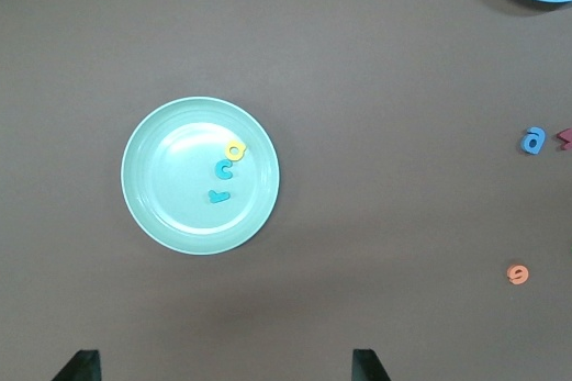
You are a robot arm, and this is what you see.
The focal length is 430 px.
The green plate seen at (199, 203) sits 40 centimetres from the gripper's fingertips.
